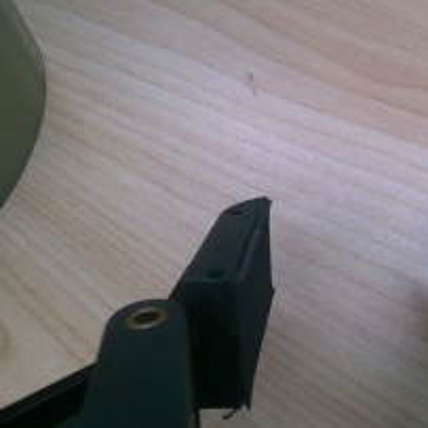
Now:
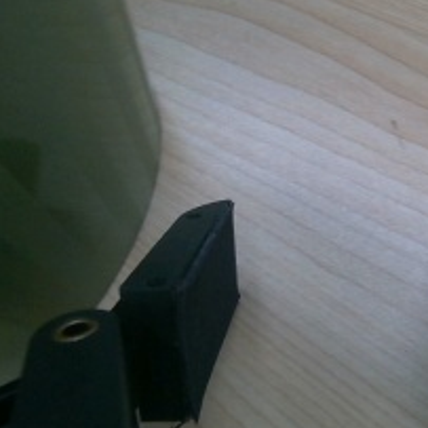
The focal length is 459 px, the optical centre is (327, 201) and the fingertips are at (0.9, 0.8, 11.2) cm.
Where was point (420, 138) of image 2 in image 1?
[271, 87]
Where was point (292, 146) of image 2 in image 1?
[160, 99]
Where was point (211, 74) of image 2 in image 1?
[94, 40]
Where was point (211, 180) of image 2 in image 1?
[89, 129]
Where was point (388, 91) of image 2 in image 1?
[249, 49]
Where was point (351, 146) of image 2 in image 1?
[210, 96]
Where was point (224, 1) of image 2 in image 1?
out of view
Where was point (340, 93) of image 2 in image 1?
[206, 53]
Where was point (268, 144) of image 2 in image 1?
[140, 98]
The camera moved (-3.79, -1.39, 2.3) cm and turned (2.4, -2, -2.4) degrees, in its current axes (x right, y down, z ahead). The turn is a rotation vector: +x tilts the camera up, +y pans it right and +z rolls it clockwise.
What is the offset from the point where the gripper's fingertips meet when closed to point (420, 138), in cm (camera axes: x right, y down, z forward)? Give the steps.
In image 1: (271, 87)
Lens distortion: small
Corrected for the turn = (271, 87) rotated by (-2.4, 2, 2.4) degrees = (292, 106)
Parallax in x = 292 - 420 = -128 px
Pixels from centre = 292 - 327 = -35 px
Depth = (focal length · move right - pixels from centre · move ahead) / parallax = (459 · (-3.79) - (-35) · 2.3) / (-128) = (-1739.61 - (-80.5)) / (-128) = -1659.11 / (-128) = 13.0 cm
Right of the camera = (x - centre x) · depth / focal length = (420 - 327) · 13.0 / 459 = 2.6 cm
Down from the camera = (y - centre y) · depth / focal length = (138 - 201) · 13.0 / 459 = -1.8 cm
From the fingertips = (right, down, depth) - fingertips = (2.6, -1.8, 13.0) - (0.9, 0.8, 11.2) = (1.7, -2.6, 1.8) cm
Between the fingers? no
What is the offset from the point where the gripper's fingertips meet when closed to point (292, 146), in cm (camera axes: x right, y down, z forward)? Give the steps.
In image 1: (160, 99)
Lens distortion: small
Corrected for the turn = (160, 99) rotated by (-2.4, 2, 2.4) degrees = (183, 114)
Parallax in x = 183 - 292 = -109 px
Pixels from centre = 183 - 327 = -144 px
Depth = (focal length · move right - pixels from centre · move ahead) / parallax = (459 · (-3.79) - (-144) · 2.3) / (-109) = (-1739.61 - (-331.2)) / (-109) = -1408.41 / (-109) = 12.9 cm
Right of the camera = (x - centre x) · depth / focal length = (292 - 327) · 12.9 / 459 = -1.0 cm
Down from the camera = (y - centre y) · depth / focal length = (146 - 201) · 12.9 / 459 = -1.5 cm
From the fingertips = (right, down, depth) - fingertips = (-1.0, -1.5, 12.9) - (0.9, 0.8, 11.2) = (-1.9, -2.3, 1.7) cm
Between the fingers? no
